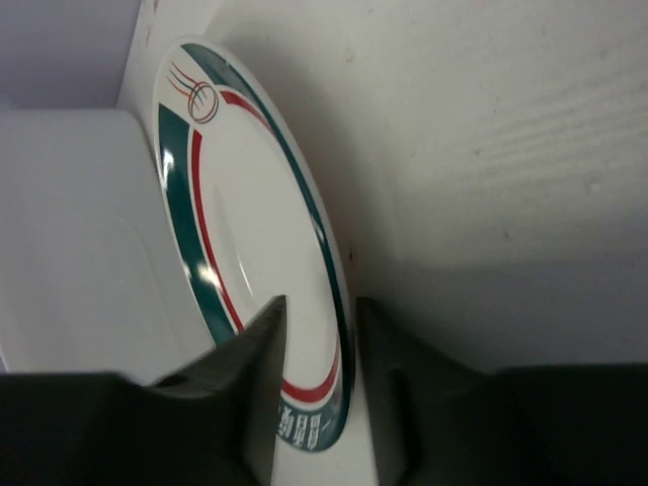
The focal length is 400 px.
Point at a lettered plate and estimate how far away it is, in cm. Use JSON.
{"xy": [248, 218], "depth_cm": 20.2}
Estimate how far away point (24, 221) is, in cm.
28.8
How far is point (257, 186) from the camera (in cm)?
18.2
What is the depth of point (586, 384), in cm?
3.4
